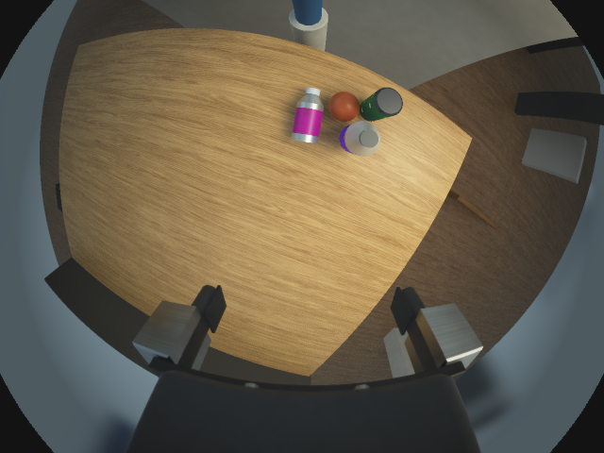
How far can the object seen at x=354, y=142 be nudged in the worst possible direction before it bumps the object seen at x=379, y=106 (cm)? 2 centimetres
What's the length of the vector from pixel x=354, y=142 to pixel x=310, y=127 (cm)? 11 centimetres
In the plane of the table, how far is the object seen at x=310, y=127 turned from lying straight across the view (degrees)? 81 deg
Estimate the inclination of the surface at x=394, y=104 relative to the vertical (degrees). 89 deg
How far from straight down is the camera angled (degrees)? 24 deg
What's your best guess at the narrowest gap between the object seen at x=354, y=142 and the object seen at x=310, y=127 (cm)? 4 centimetres
